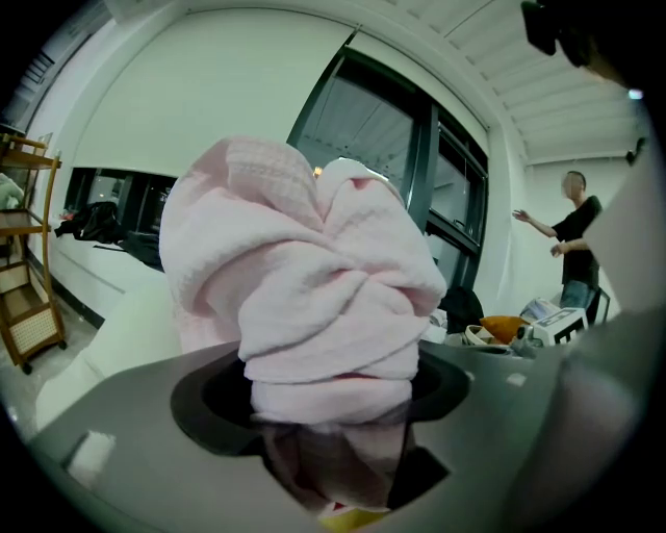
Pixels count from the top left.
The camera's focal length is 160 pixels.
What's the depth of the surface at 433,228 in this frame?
1.03 m.

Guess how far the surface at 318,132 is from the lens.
2.51 m.

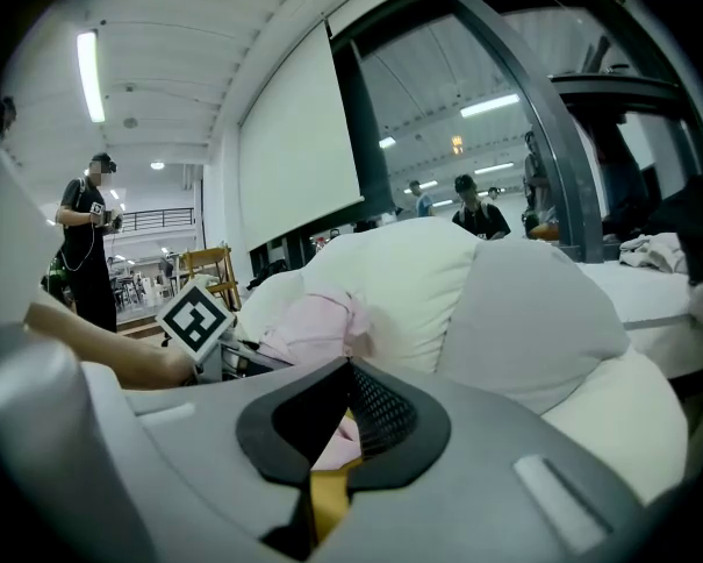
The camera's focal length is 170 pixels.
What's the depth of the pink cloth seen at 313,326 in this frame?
0.22 m.

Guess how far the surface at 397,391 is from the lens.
0.06 m.

